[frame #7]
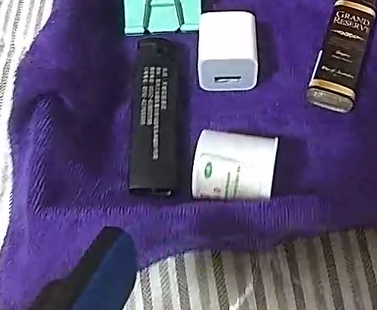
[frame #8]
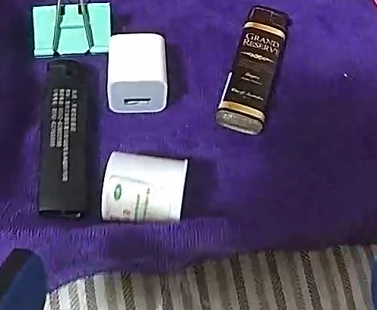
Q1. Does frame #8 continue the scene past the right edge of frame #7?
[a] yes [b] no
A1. [a]

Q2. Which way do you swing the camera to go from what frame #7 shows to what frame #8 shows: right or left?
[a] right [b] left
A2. [a]

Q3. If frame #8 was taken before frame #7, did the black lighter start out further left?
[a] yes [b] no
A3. [a]

